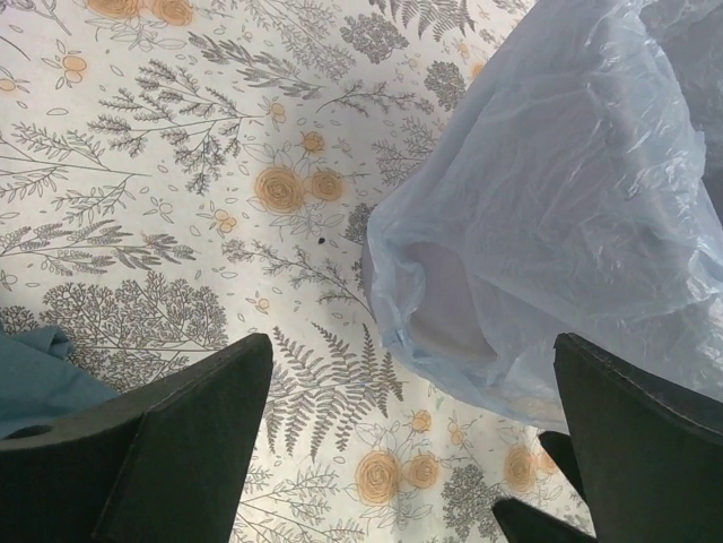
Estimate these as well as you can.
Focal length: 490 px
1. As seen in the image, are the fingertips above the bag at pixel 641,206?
No.
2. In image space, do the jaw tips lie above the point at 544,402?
Yes.
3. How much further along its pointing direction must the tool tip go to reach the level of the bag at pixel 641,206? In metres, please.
0.045m.
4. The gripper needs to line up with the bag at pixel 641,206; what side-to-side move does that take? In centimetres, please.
Right 7.8cm.
